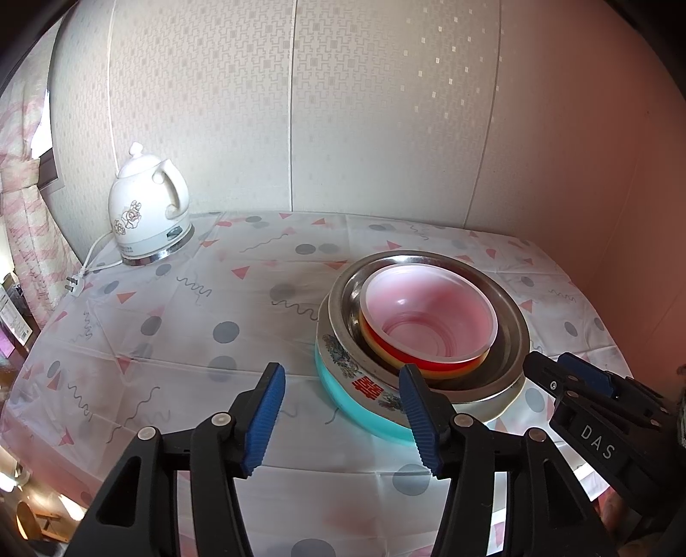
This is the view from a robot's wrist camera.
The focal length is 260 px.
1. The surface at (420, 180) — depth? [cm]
47.1 cm
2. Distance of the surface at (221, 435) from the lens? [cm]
6.7 cm
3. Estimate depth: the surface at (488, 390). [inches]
5.6 in
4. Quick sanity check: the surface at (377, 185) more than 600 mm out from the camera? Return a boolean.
False
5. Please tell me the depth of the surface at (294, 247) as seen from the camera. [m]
0.389 m
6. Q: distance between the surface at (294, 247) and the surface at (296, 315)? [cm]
14.4 cm
